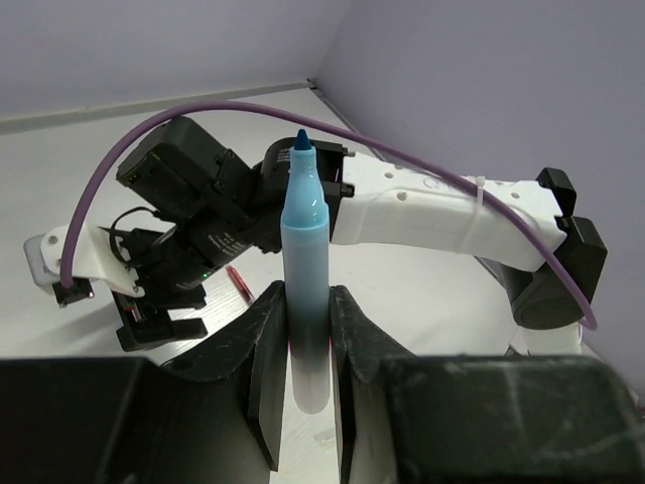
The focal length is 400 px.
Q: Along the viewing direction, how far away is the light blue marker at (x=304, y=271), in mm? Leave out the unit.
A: 118
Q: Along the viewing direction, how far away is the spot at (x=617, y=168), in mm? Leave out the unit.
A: 672
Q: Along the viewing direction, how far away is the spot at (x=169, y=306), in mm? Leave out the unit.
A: 351
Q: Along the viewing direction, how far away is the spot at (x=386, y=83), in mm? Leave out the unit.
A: 875
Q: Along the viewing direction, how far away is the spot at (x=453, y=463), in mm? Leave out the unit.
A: 29
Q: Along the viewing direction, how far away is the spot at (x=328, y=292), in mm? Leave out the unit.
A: 128
